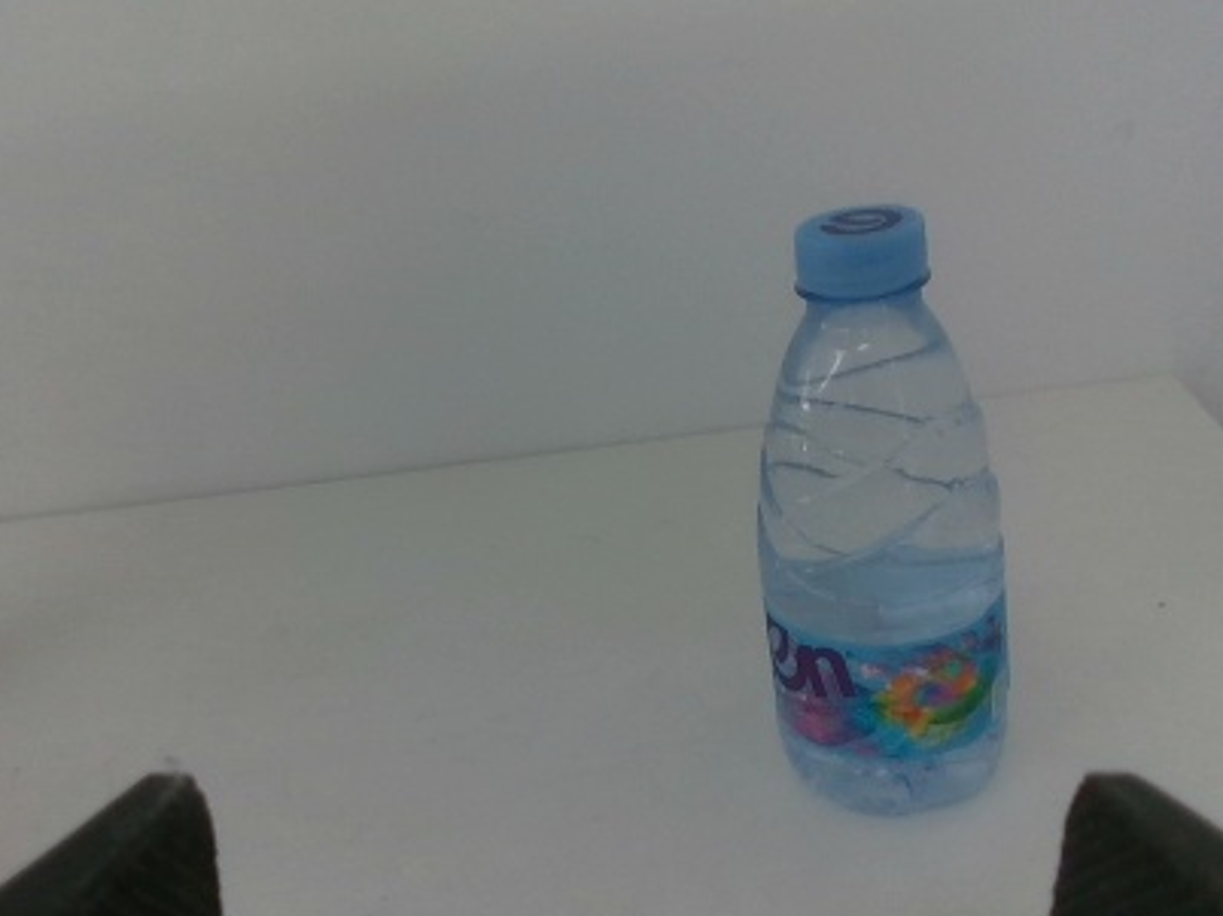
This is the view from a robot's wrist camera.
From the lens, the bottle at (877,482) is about 13.0 inches away.
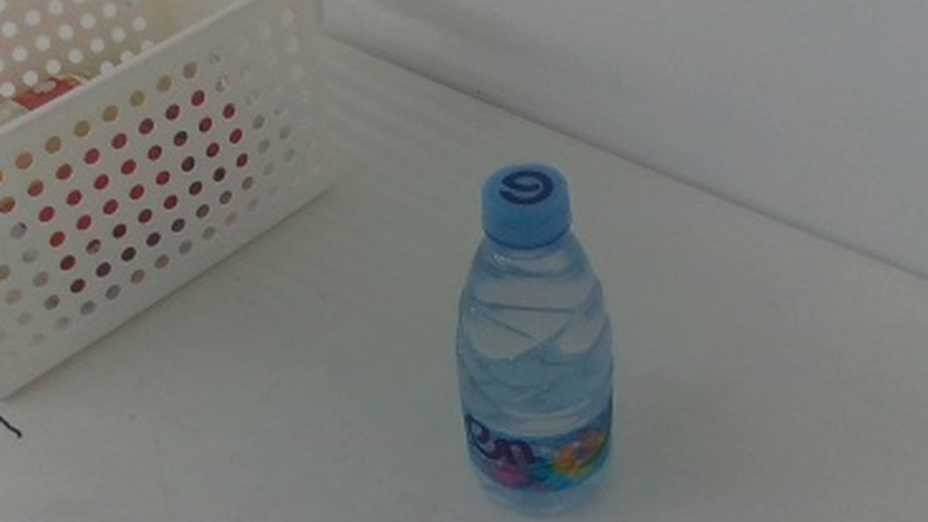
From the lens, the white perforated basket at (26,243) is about 20.5 inches away.
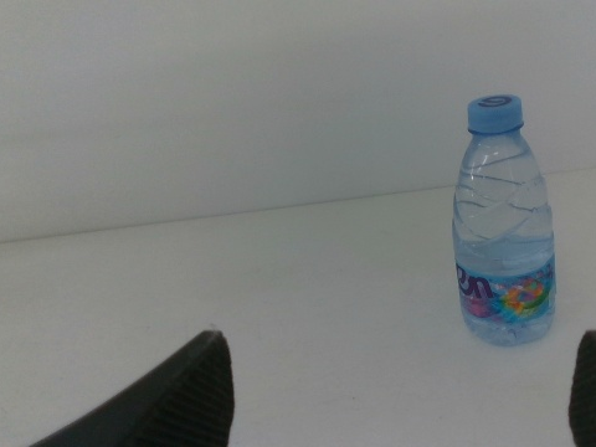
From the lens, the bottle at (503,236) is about 13.1 inches away.
